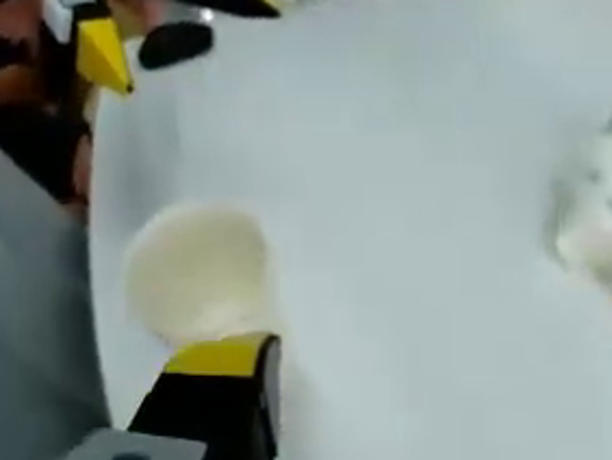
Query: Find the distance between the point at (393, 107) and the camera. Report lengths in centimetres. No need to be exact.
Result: Approximately 42 cm.
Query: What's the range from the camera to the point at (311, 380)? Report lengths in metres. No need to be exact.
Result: Approximately 0.26 m.
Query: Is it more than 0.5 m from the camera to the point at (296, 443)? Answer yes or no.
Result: No.
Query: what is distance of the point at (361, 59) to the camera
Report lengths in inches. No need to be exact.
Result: Approximately 19 in.
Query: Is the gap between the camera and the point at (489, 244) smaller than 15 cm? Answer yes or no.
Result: No.
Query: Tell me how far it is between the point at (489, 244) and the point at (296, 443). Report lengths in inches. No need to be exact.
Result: Approximately 7 in.
